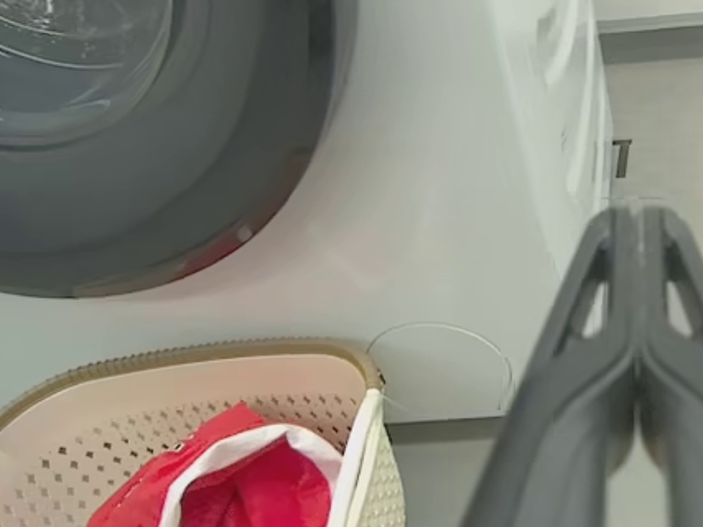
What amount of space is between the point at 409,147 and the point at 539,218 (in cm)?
9.1

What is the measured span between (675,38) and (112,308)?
833 millimetres

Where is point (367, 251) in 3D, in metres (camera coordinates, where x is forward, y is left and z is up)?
(0.553, -0.010, 0.008)

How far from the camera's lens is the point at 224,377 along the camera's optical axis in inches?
25.22

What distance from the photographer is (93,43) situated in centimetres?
51.1

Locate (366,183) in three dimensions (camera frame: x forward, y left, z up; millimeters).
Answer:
(516, -8, 49)

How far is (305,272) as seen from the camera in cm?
58.0

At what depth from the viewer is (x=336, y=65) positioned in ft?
1.388

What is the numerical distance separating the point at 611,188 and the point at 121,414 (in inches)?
19.99

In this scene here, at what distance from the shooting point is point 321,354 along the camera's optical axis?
23.60 inches

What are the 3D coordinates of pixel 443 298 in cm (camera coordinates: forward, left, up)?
(56.6, -6.0, -2.4)

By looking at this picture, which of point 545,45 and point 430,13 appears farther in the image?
point 545,45

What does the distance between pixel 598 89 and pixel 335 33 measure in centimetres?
46.8

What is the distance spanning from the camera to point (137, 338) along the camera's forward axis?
2.197ft

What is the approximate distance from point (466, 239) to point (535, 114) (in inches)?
3.66

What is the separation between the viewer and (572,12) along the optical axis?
67.3 cm

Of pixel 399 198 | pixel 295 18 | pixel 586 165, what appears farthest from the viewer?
pixel 586 165

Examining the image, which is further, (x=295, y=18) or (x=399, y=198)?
(x=399, y=198)

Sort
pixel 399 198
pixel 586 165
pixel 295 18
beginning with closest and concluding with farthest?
pixel 295 18 < pixel 399 198 < pixel 586 165

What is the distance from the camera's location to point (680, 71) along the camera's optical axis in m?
1.015

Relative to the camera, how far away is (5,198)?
53.6 centimetres

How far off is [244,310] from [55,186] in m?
0.153
